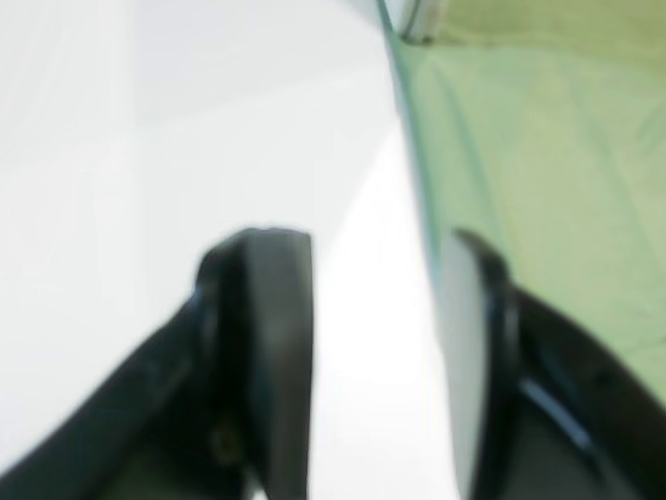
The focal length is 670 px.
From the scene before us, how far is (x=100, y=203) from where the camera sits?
35.2 cm

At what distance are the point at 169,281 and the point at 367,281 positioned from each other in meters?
0.10

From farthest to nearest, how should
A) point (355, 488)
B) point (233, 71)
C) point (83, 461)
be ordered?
point (233, 71) > point (355, 488) > point (83, 461)

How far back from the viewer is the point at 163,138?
1.264 feet

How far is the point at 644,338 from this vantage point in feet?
1.15

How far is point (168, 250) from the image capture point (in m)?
0.34

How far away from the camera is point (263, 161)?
0.39 m

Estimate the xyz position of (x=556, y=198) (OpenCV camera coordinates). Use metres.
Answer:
(0.134, -0.030, 0.398)

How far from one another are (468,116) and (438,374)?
0.18 meters

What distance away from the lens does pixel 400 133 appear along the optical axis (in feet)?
1.37

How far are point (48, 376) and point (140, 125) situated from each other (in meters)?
0.16

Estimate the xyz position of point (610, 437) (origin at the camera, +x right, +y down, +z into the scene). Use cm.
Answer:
(2.9, 2.0, 6.7)

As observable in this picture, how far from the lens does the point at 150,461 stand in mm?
73

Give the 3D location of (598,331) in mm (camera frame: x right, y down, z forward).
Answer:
(143, 44, 348)

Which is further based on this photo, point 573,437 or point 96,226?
point 96,226

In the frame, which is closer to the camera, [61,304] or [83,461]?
[83,461]

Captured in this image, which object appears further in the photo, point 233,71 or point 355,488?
point 233,71

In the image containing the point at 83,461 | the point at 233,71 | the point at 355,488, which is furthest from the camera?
the point at 233,71

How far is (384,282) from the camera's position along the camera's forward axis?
35.2cm

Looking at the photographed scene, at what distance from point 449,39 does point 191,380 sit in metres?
0.42

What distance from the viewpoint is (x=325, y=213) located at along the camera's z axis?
37.3cm

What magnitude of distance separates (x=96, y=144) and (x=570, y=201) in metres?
0.27

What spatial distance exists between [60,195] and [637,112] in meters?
0.37
